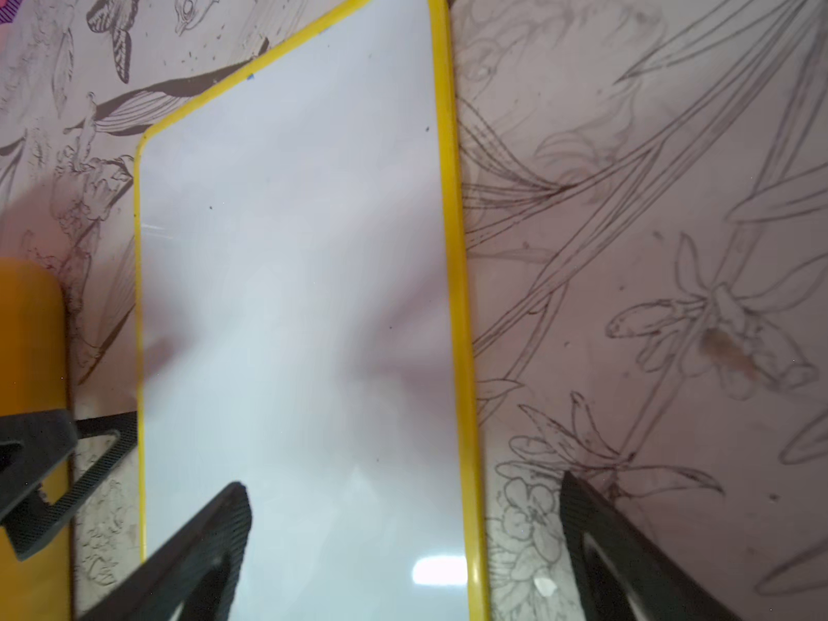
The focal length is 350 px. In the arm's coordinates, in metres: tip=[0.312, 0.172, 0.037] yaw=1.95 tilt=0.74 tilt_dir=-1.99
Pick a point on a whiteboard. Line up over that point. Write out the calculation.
Whiteboard: at (300, 391)
Going straight down, the gripper lands at: (451, 467)
Offset right in the picture: about -0.070 m
Offset up in the picture: about 0.018 m
Picture right, in the arm's axes = (cos(yaw), sin(yaw)) = (cos(1.95), sin(1.95)) = (-0.370, 0.929)
Picture up, in the arm's axes = (-sin(yaw), cos(yaw)) = (-0.929, -0.370)
Move = offset right * picture right + offset up * picture up = -0.070 * (-0.370, 0.929) + 0.018 * (-0.929, -0.370) = (0.009, -0.072) m
Goal = tip + move = (0.312, 0.172) + (0.009, -0.072) = (0.321, 0.100) m
Distance to move = sqrt(0.009^2 + (-0.072)^2) = 0.073 m
Lined up to begin with (within 0.02 m)? 0.073 >= 0.02, so no
